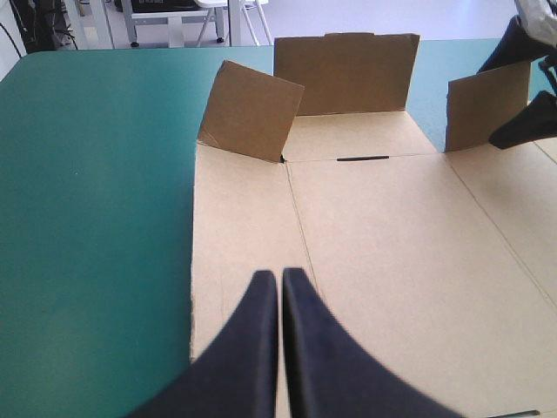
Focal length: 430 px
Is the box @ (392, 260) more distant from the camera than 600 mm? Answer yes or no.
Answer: no
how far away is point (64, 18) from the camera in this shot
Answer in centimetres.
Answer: 222.8 cm
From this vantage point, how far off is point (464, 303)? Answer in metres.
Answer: 0.336 m
